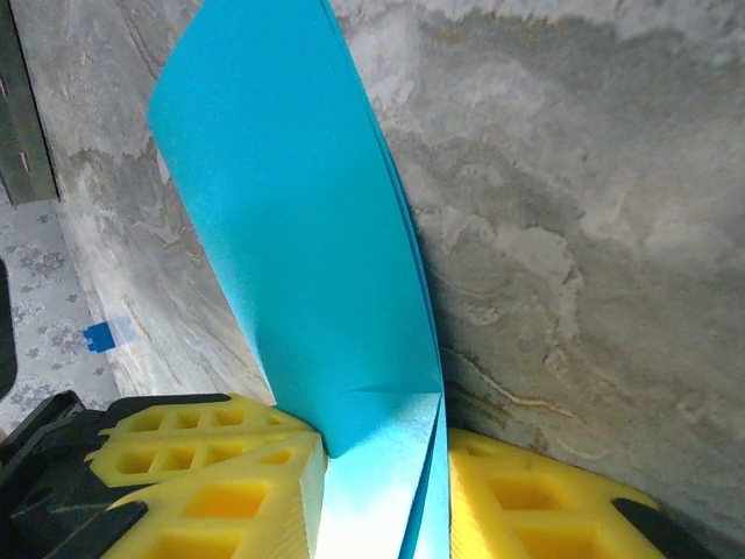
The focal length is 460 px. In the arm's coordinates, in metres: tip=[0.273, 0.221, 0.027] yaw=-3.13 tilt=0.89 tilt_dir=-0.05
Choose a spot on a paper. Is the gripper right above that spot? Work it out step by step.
Paper: at (264, 127)
Spot straight below the gripper: (418, 427)
Offset right in the picture ≈ -0.046 m
Offset up in the picture ≈ 0.062 m
Picture right, in the arm's axes = (cos(yaw), sin(yaw)) = (cos(-3.13), sin(-3.13)) = (-1.000, -0.012)
Picture up, in the arm's axes = (-sin(yaw), cos(yaw)) = (0.012, -1.000)
Move = offset right · picture right + offset up · picture up = -0.046 · (-1.000, -0.012) + 0.062 · (0.012, -1.000) = (0.047, -0.061) m
New position = tip + move = (0.273, 0.221) + (0.047, -0.061) = (0.320, 0.160) m
Length of the move = √(0.047² + (-0.061)²) = 0.077 m
Lined up (within 0.02 m)? 0.077 ≥ 0.02, so no
